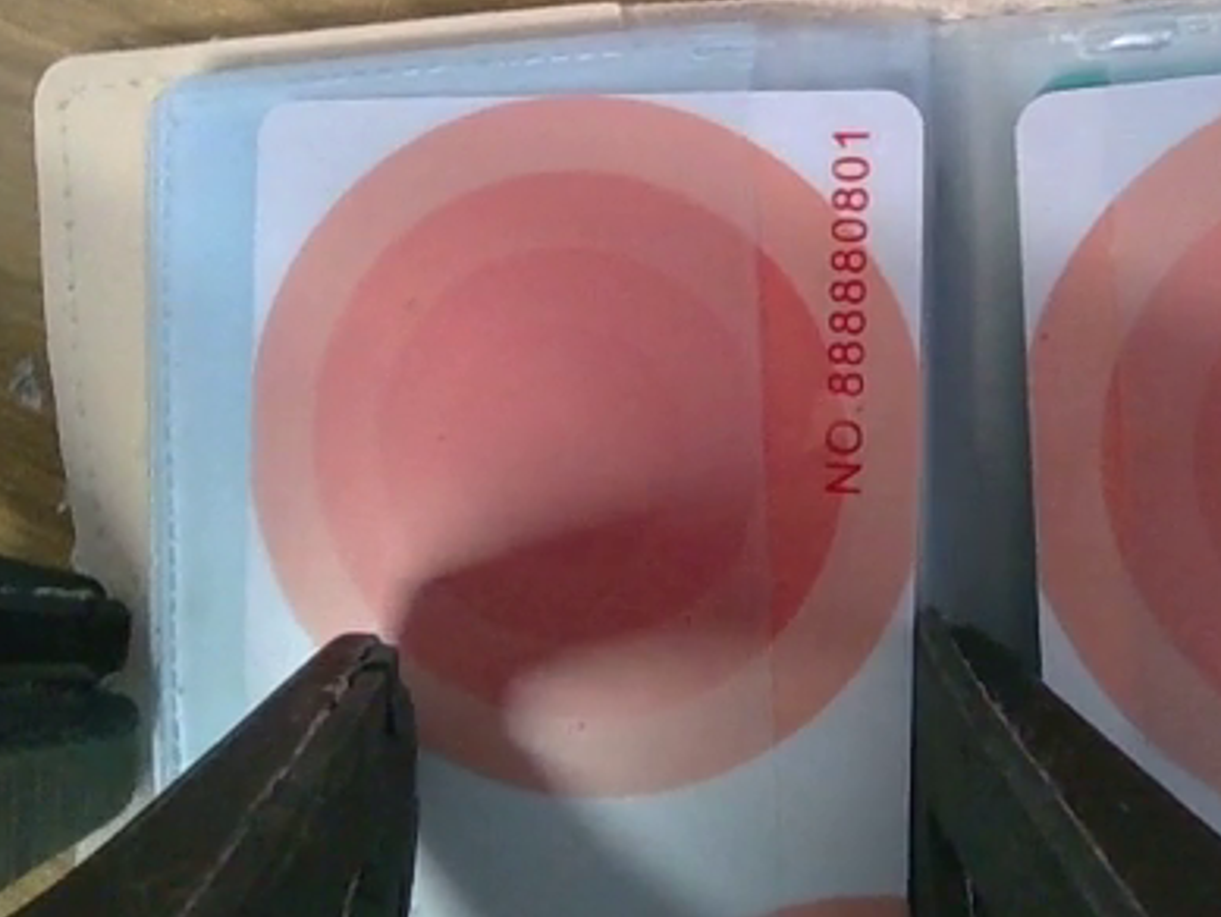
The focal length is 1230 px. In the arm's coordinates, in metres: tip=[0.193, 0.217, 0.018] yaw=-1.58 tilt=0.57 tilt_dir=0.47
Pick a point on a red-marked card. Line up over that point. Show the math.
Red-marked card: pixel (588, 347)
Where the gripper would land: (657, 703)
Error right in the image ≈ -0.005 m
Error up in the image ≈ 0.028 m
Image right, in the arm's axes = (cos(yaw), sin(yaw)) = (cos(-1.58), sin(-1.58)) = (-0.009, -1.000)
Image up, in the arm's axes = (-sin(yaw), cos(yaw)) = (1.000, -0.009)
Move = error right · image right + error up · image up = -0.005 · (-0.009, -1.000) + 0.028 · (1.000, -0.009) = (0.028, 0.005) m
New position = tip + move = (0.193, 0.217) + (0.028, 0.005) = (0.221, 0.222) m
Distance to move = √(0.028² + 0.005²) = 0.028 m
Lined up to begin with (within 0.02 m)? 0.028 ≥ 0.02, so no
